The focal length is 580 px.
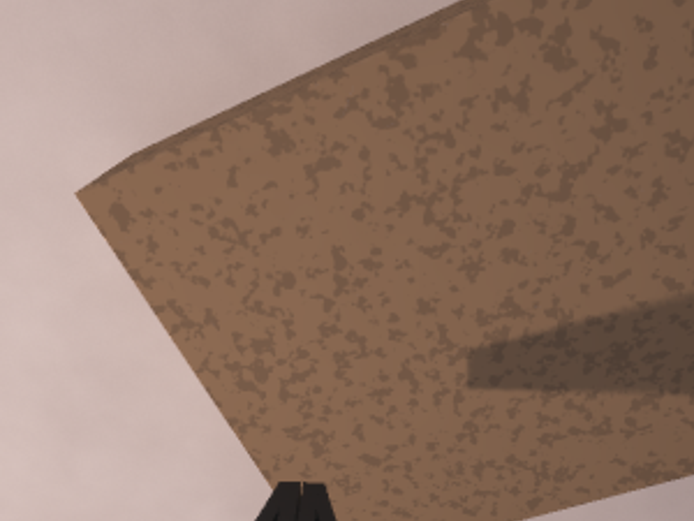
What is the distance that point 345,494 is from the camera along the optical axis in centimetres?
18.5

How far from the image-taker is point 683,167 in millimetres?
138

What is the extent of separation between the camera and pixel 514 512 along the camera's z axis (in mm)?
186

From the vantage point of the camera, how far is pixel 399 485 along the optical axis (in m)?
0.183

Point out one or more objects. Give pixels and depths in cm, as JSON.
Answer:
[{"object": "box", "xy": [579, 216], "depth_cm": 14.4}]

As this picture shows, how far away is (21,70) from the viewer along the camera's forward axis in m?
0.176

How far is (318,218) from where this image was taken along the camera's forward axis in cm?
14.7

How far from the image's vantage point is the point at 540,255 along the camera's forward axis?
0.149 metres

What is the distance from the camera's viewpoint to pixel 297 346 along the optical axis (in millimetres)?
162
